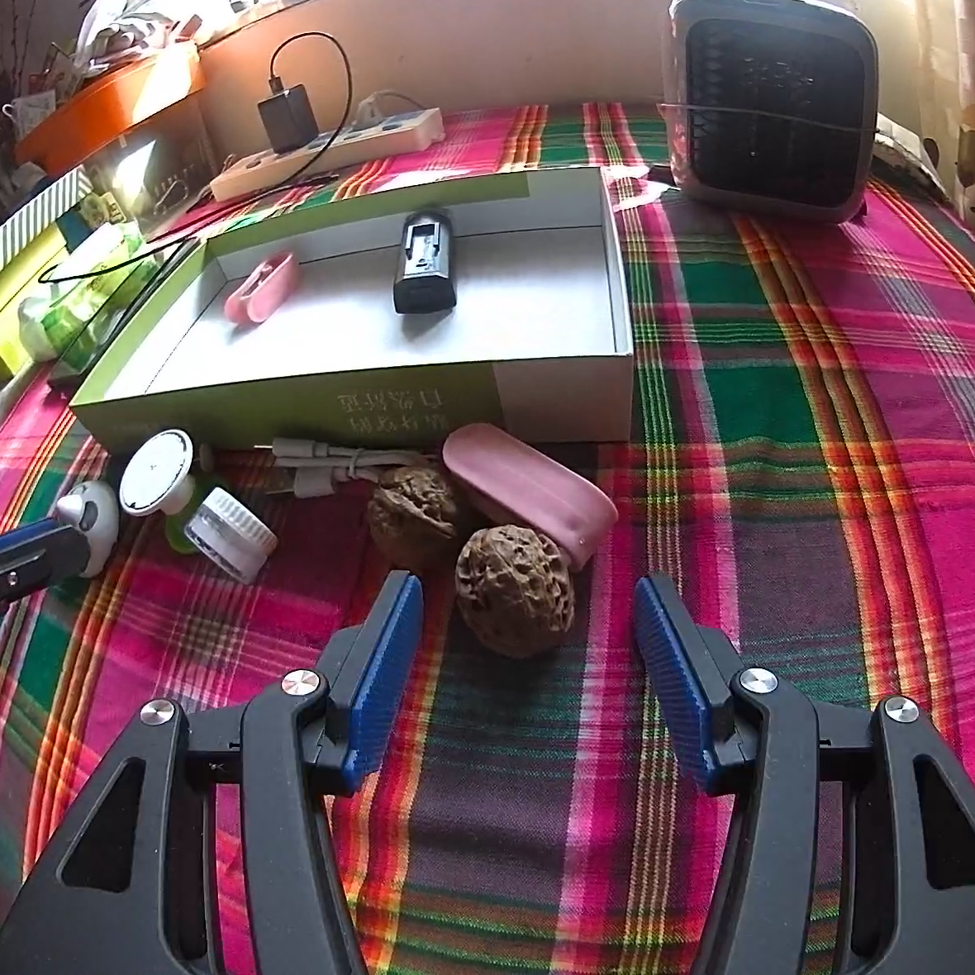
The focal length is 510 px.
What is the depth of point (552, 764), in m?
0.102
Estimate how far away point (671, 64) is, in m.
0.200
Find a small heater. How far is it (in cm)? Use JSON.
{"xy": [772, 120], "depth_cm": 19.1}
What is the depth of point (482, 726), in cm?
11.0
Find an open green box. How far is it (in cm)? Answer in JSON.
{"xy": [279, 405], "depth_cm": 15.1}
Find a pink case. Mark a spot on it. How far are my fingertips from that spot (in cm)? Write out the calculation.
Where the fingertips would meet: at (527, 595), depth ≈ 12.9 cm
Pink case: at (530, 492), depth ≈ 12.4 cm
Forward = object depth − fingertip depth = 12.4 − 12.9 = -0.5 cm
Right of the fingertips ≈ 0.1 cm
Down from the fingertips ≈ -2.8 cm
Straight-line distance = √(forward² + right² + down²) = √((-0.5)² + 0.1² + (-2.8)²) = 2.8 cm
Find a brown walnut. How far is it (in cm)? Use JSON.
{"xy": [516, 599], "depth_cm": 10.4}
